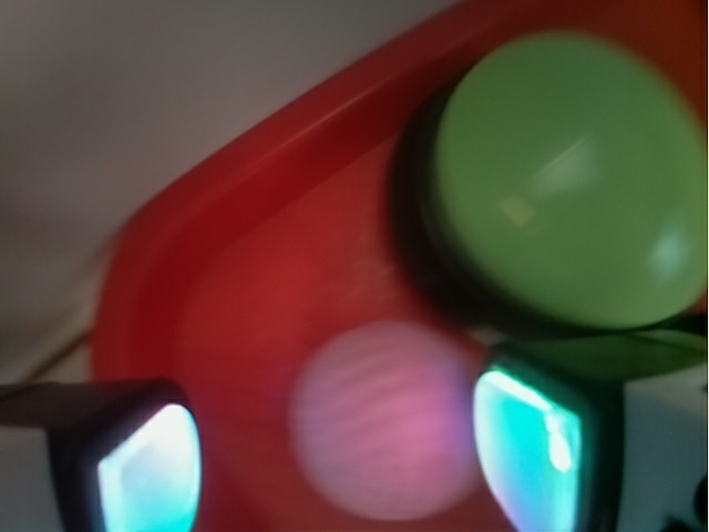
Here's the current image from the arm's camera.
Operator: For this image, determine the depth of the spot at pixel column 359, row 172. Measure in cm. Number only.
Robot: 11.2
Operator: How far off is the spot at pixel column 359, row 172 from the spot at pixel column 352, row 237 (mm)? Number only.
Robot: 21
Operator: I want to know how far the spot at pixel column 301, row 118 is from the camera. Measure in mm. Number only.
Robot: 109
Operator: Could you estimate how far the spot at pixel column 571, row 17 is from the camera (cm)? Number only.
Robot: 11.6
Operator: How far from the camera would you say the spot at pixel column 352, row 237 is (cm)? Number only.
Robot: 11.0
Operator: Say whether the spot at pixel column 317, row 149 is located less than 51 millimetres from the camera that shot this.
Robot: nope
